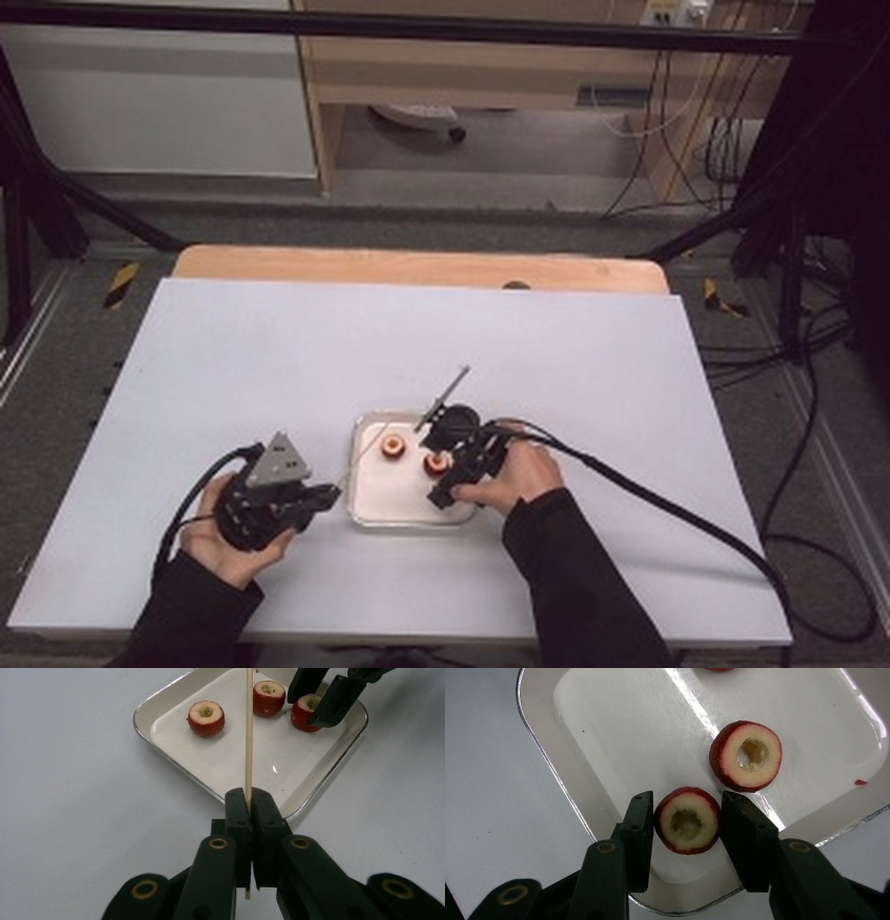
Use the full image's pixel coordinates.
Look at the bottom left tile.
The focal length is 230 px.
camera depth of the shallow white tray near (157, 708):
7.7 inches.
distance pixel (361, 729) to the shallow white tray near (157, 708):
6.6 inches.
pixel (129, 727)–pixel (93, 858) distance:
4.5 inches.
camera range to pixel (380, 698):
8.7 inches.
